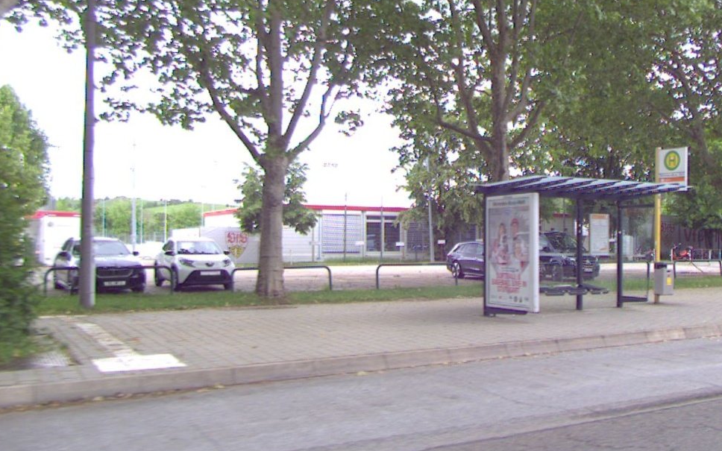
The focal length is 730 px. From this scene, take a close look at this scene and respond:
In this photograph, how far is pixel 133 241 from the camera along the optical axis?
66829mm

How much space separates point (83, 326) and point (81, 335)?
3.52ft

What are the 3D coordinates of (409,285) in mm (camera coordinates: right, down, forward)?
(1475, 1699, 21810)

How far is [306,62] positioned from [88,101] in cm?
502

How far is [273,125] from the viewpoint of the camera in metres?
18.8

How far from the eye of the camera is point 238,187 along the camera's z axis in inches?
1570

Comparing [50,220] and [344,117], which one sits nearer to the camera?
[344,117]

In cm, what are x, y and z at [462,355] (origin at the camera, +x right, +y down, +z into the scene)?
(138, 169, 988)

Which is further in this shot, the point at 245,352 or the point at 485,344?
the point at 485,344

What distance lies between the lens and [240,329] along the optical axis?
11027 mm

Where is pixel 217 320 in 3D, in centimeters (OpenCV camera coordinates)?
(-227, 146, 1193)

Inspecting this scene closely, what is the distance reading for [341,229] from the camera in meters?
46.5

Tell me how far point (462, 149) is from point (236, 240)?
14.5 m

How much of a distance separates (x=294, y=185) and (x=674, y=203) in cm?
3156

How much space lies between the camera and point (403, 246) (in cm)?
4858

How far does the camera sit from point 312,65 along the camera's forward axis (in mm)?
18157

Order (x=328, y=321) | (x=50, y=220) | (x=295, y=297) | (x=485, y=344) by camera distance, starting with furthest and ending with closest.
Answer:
(x=50, y=220) → (x=295, y=297) → (x=328, y=321) → (x=485, y=344)

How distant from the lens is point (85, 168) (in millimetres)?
16506

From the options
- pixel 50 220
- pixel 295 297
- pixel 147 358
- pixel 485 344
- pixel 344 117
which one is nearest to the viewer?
pixel 147 358

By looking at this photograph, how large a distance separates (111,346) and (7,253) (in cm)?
186

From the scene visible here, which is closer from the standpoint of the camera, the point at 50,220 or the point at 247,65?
the point at 247,65

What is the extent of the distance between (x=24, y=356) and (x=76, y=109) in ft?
29.0

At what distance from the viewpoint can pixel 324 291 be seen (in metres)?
18.9
